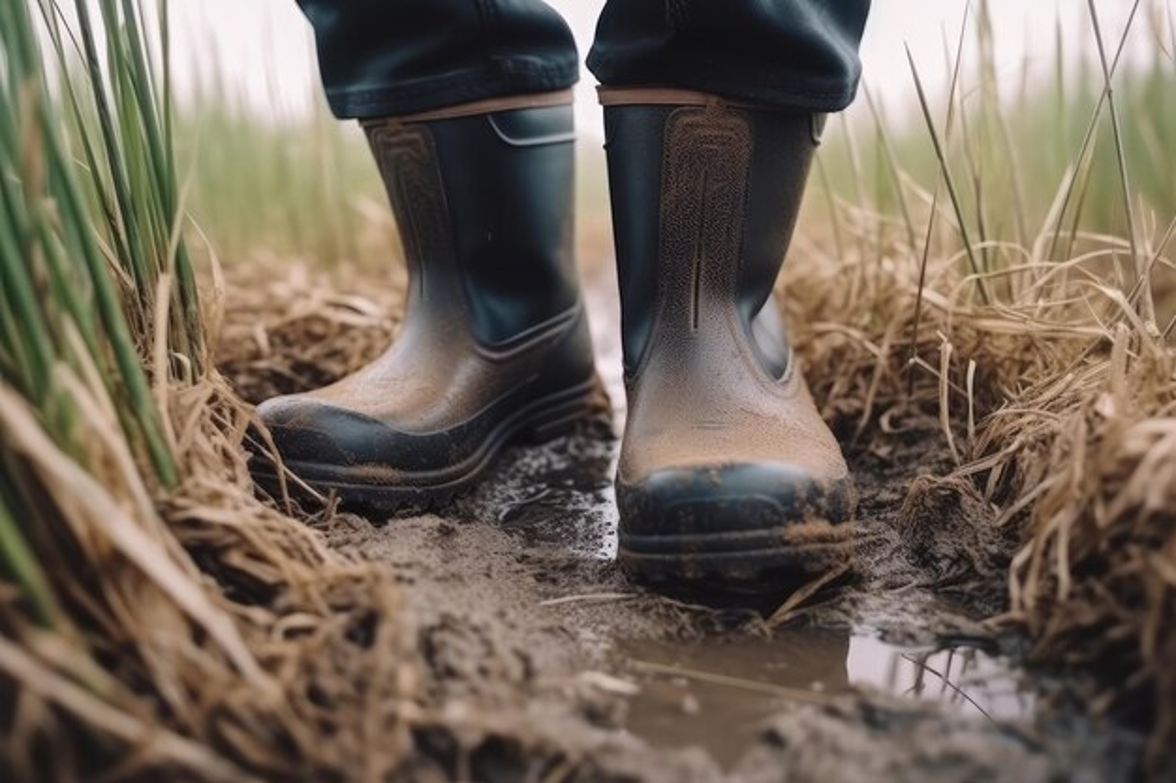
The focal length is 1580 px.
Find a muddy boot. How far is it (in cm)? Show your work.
Pixel: (714, 350)
Edges: (688, 94), (741, 590)
Span in pixels = sqrt((741 - 688)^2 + (590 - 94)^2) = 499 px
Physical span: about 27.3 cm
Depth = focal length * physical span / span in pixels = 1580 * 27.3 / 499 = 86.4 cm
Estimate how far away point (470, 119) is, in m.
0.95
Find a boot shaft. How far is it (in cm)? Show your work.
Pixel: (705, 216)
Edges: (696, 331), (712, 100)
Span in pixels = sqrt((712 - 696)^2 + (331 - 100)^2) = 232 px
Physical span: about 12.9 cm
Depth = focal length * physical span / span in pixels = 1580 * 12.9 / 232 = 87.9 cm
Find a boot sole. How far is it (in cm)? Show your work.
Pixel: (457, 475)
Edges: (273, 494), (607, 408)
Span in pixels = sqrt((607 - 273)^2 + (494 - 408)^2) = 345 px
Physical span: about 20.7 cm
Depth = focal length * physical span / span in pixels = 1580 * 20.7 / 345 = 94.8 cm
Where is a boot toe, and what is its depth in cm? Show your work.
Pixel: (735, 528)
Edges: (620, 532), (848, 524)
Span in pixels = sqrt((848 - 620)^2 + (532 - 524)^2) = 228 px
Physical span: about 11.4 cm
Depth = focal length * physical span / span in pixels = 1580 * 11.4 / 228 = 79.0 cm
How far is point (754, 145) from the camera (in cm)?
86.5
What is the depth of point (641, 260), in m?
0.89
